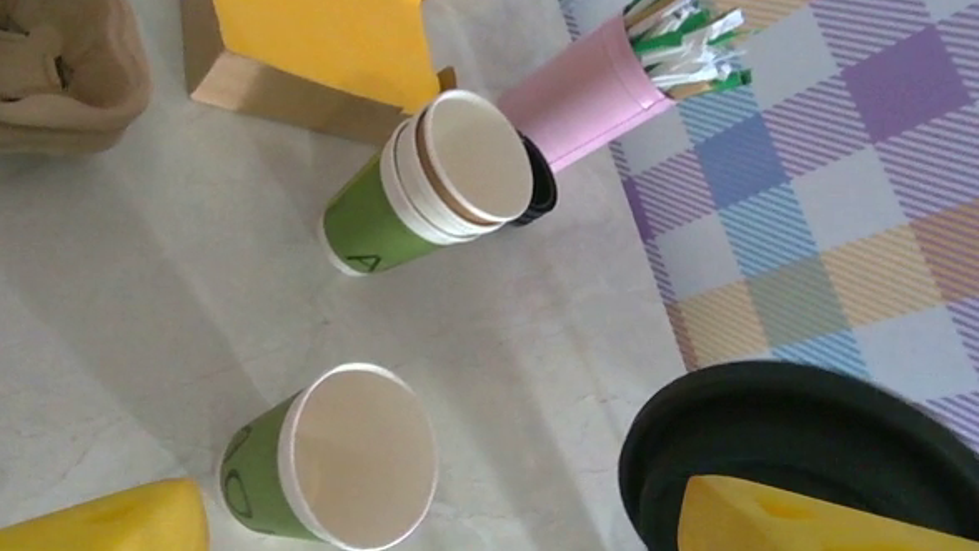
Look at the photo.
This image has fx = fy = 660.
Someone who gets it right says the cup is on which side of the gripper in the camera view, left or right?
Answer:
Left.
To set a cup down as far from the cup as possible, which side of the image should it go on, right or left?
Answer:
Right.
